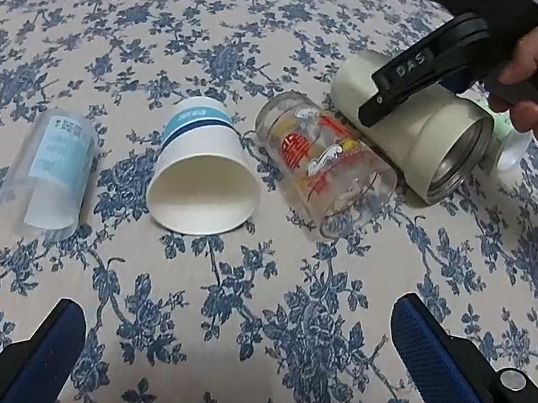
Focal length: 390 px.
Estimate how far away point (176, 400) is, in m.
0.192
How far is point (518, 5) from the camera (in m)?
0.157
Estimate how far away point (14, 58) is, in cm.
39.3
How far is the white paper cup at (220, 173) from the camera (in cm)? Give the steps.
Physical size ≈ 6.5 cm
Endpoints: (159, 155), (261, 186)
Size in pixels = √((261 − 159)² + (186 − 155)²) = 107 px
Depth = focal length × physical size / size in pixels = 390 × 6.5 / 107 = 23.7 cm
